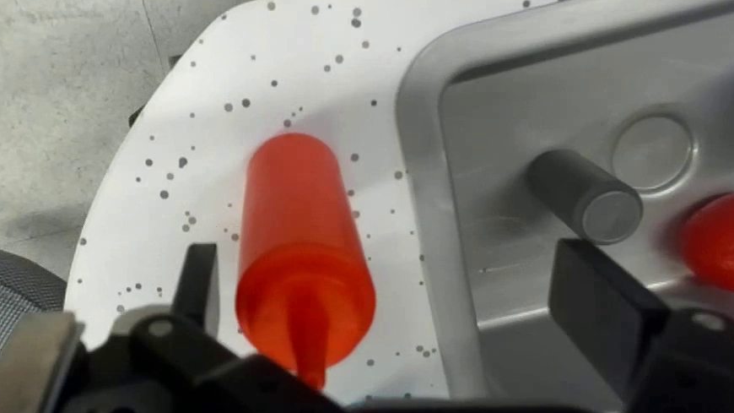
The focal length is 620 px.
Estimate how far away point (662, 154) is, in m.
0.293
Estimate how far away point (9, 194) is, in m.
0.803
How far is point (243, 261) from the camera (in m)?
0.154
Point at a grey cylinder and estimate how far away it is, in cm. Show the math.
Position in the image: (581, 192)
Endpoints: (565, 223), (601, 168)
Span in pixels = sqrt((601 - 565)**2 + (223 - 168)**2) = 66 px
Real span ~ 2.8 cm
Depth = focal length * real span / span in pixels = 620 * 2.8 / 66 = 26.3 cm
